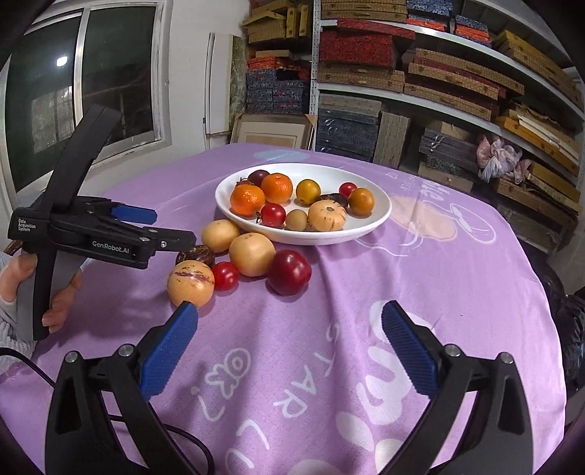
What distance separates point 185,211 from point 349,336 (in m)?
0.30

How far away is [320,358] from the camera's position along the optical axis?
0.15 metres

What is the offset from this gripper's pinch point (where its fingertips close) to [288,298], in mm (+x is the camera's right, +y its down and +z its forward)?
(-1, 15, 71)

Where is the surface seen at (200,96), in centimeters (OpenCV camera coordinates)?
(-61.8, -100.8, 124.2)

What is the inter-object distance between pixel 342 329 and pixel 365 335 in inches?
0.99

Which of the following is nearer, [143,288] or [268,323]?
[268,323]

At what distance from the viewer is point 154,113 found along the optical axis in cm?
110.3

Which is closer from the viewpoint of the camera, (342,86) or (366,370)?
(366,370)

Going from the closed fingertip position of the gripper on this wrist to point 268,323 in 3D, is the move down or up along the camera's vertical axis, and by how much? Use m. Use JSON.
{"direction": "down", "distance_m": 0.031}

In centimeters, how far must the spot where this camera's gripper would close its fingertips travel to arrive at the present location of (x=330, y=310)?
7.4

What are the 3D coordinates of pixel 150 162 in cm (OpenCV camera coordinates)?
(-87.7, -49.8, 116.8)

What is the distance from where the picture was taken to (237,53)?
123.6 centimetres

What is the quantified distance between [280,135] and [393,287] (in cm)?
138.5

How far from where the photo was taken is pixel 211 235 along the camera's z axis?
23.8 centimetres

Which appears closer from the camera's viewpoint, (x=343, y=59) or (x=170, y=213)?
(x=170, y=213)

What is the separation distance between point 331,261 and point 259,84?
1715 mm

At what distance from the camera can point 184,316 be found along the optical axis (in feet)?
0.31

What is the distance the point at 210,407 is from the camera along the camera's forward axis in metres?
0.12

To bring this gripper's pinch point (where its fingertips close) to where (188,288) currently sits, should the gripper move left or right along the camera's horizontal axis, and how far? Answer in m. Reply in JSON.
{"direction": "left", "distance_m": 0.079}

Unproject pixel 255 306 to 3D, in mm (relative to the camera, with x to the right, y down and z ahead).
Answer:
(-30, 58, 193)

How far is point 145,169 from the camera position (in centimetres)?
116.0

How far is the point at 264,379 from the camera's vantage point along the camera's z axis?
134mm

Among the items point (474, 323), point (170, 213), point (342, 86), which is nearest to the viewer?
point (474, 323)

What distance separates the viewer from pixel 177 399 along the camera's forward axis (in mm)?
115

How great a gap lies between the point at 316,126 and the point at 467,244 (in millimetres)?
1260

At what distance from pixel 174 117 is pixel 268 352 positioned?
1.55 meters

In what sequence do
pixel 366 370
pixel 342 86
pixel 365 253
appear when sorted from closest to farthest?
pixel 366 370
pixel 365 253
pixel 342 86
